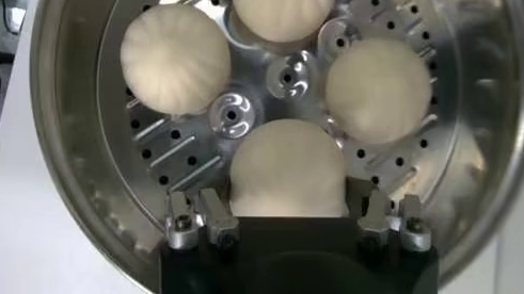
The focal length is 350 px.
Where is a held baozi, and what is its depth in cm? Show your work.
Location: (288, 169)
Edge pixels: (231, 168), (345, 168)
Apparent size = 345 - 231 = 114 px
True size ≈ 7.5 cm
Distance from the camera = focal length × true size / apparent size = 350 × 7.5 / 114 = 23.0 cm
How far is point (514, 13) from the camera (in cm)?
21.3
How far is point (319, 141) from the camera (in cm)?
22.9
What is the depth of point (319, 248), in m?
0.146
